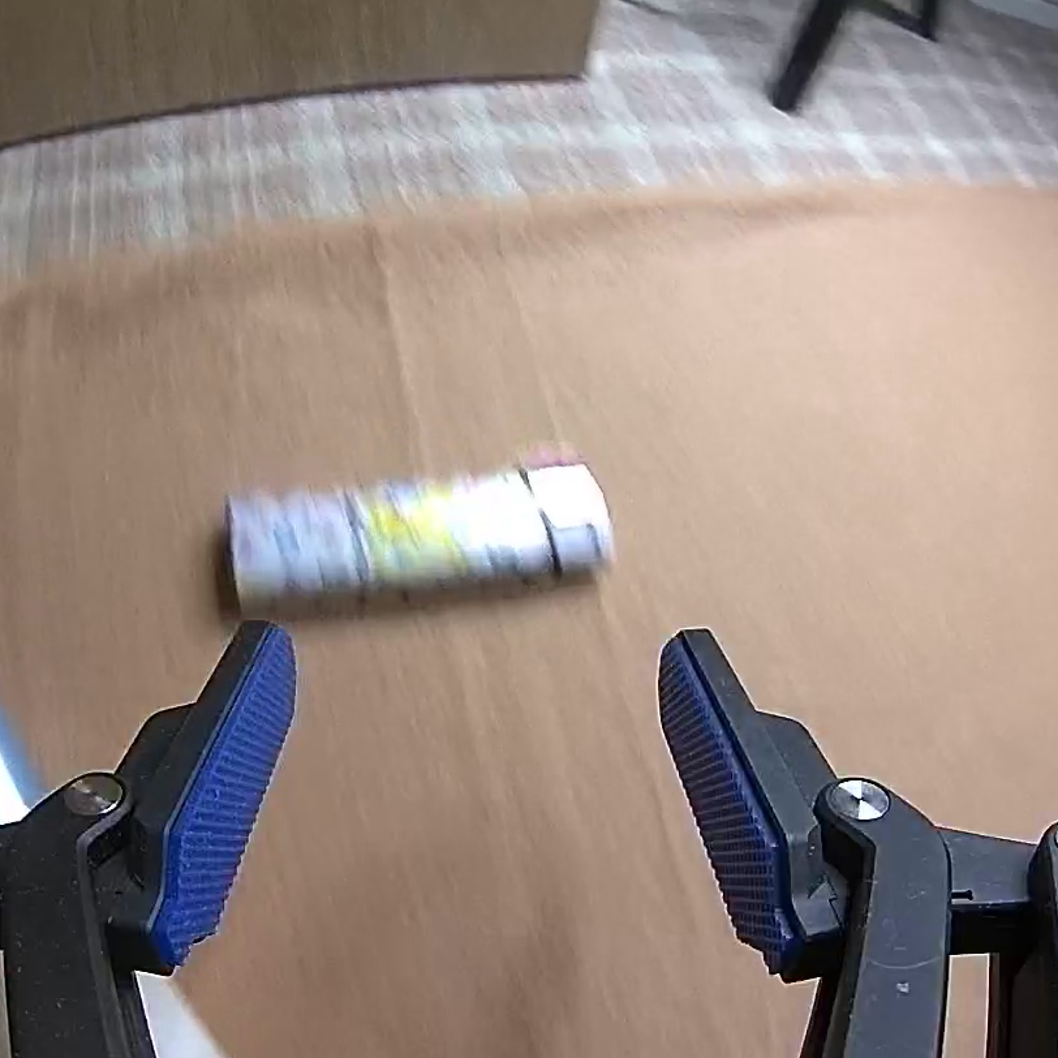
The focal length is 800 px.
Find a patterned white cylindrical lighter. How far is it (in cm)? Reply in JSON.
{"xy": [416, 546], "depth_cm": 17.0}
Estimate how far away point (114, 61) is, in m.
0.211
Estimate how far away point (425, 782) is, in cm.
15.7
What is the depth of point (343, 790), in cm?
15.4
